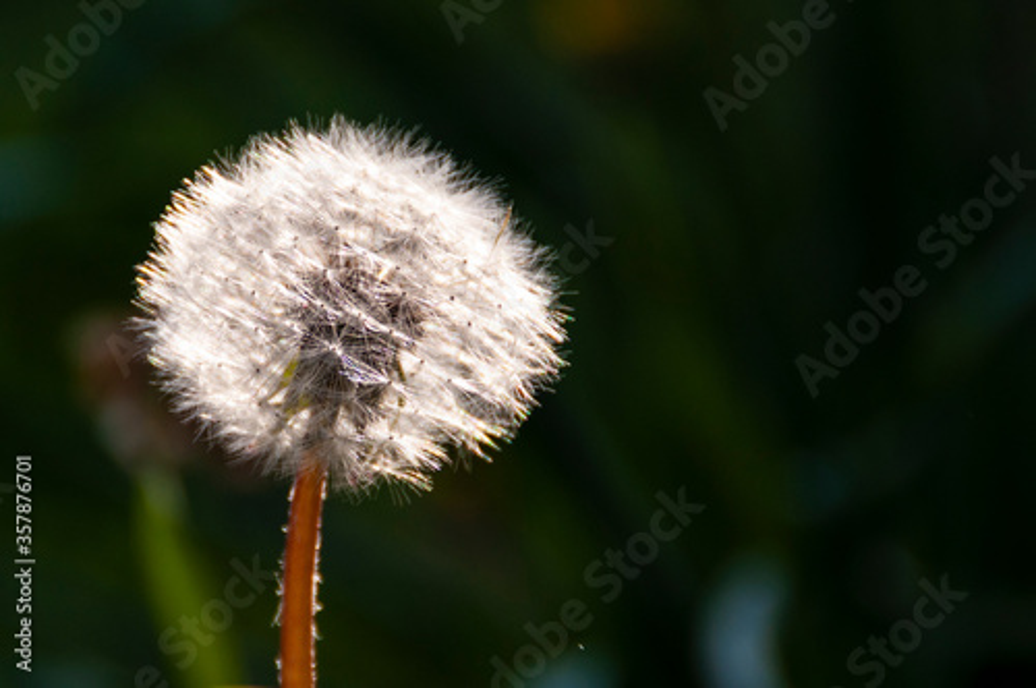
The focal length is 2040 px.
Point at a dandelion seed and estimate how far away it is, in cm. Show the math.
Location: (347, 305)
Edge pixels: (148, 264), (558, 359)
Size in the image = √((558 - 148)² + (359 - 264)²) = 421 px
Real size ≈ 4.4 cm
Distance = focal length × real size / size in the image = 2040 × 4.4 / 421 = 21.3 cm
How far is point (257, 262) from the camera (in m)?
0.211
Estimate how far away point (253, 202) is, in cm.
21.7
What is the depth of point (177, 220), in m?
0.217
